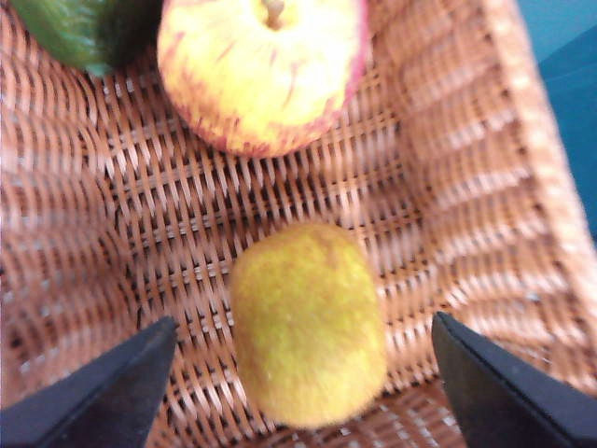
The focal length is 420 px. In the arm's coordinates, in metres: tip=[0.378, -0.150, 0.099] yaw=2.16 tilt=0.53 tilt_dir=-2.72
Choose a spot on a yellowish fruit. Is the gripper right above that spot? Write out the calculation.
Yellowish fruit: pixel (308, 322)
Where the gripper would land: (303, 322)
Error right in the picture ≈ 0.001 m
Error up in the picture ≈ 0.000 m
Picture right, in the arm's axes = (cos(yaw), sin(yaw)) = (cos(2.16), sin(2.16)) = (-0.556, 0.831)
Picture up, in the arm's axes = (-sin(yaw), cos(yaw)) = (-0.831, -0.556)
Move = error right × picture right + error up × picture up = 0.001 × (-0.556, 0.831) + 0.000 × (-0.831, -0.556) = (-0.001, 0.001) m
Target = tip + move = (0.378, -0.150) + (-0.001, 0.001) = (0.377, -0.149) m
Length of the move = √((-0.001)² + 0.001²) = 0.001 m
Lined up (within 0.02 m)? 0.001 < 0.02, so yes
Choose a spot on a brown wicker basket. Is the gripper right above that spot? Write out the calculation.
Brown wicker basket: pixel (467, 187)
Where the gripper would land: (303, 322)
Error right in the picture ≈ 0.068 m
Error up in the picture ≈ 0.052 m
Picture right, in the arm's axes = (cos(yaw), sin(yaw)) = (cos(2.16), sin(2.16)) = (-0.556, 0.831)
Picture up, in the arm's axes = (-sin(yaw), cos(yaw)) = (-0.831, -0.556)
Move = error right × picture right + error up × picture up = 0.068 × (-0.556, 0.831) + 0.052 × (-0.831, -0.556) = (-0.081, 0.028) m
Target = tip + move = (0.378, -0.150) + (-0.081, 0.028) = (0.297, -0.122) m
Length of the move = √((-0.081)² + 0.028²) = 0.086 m
Lined up (within 0.02 m)? 0.086 ≥ 0.02, so no
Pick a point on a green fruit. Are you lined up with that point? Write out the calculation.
Green fruit: pixel (83, 34)
Where the gripper would land: (303, 322)
Error right in the picture ≈ -0.076 m
Error up in the picture ≈ 0.099 m
Picture right, in the arm's axes = (cos(yaw), sin(yaw)) = (cos(2.16), sin(2.16)) = (-0.556, 0.831)
Picture up, in the arm's axes = (-sin(yaw), cos(yaw)) = (-0.831, -0.556)
Move = error right × picture right + error up × picture up = -0.076 × (-0.556, 0.831) + 0.099 × (-0.831, -0.556) = (-0.040, -0.118) m
Target = tip + move = (0.378, -0.150) + (-0.040, -0.118) = (0.338, -0.268) m
Length of the move = √((-0.040)² + (-0.118)²) = 0.125 m
Lined up (within 0.02 m)? 0.125 ≥ 0.02, so no
